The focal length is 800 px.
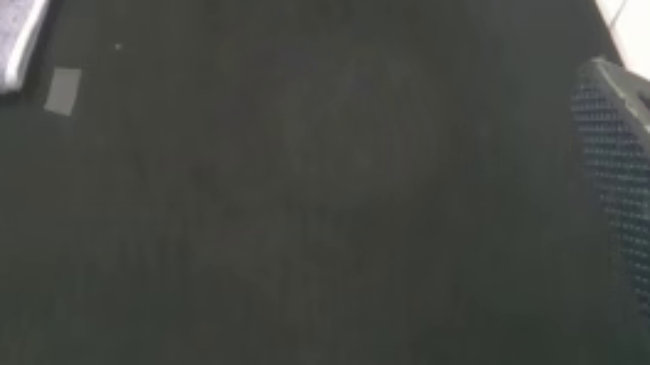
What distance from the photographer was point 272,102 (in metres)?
0.43

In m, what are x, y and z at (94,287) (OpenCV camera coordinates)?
(-0.103, 0.047, 0.351)

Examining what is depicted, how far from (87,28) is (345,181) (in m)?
0.18

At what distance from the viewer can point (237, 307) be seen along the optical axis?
13.92 inches

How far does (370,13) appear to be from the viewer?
1.617ft

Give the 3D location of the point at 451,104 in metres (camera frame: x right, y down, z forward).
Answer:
(0.067, -0.043, 0.448)

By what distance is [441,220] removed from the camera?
39.6cm

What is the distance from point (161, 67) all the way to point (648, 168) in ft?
1.20

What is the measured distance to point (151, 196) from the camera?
0.39 m

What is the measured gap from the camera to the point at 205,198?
0.39m

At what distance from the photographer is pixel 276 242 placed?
0.38m

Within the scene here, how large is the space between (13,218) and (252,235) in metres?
0.12

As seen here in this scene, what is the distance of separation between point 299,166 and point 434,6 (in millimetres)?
162

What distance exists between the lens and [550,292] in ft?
1.23

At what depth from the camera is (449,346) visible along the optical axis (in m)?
0.35

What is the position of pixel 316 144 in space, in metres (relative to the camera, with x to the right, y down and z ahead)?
(-0.006, -0.020, 0.418)

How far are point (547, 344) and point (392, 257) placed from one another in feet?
0.24
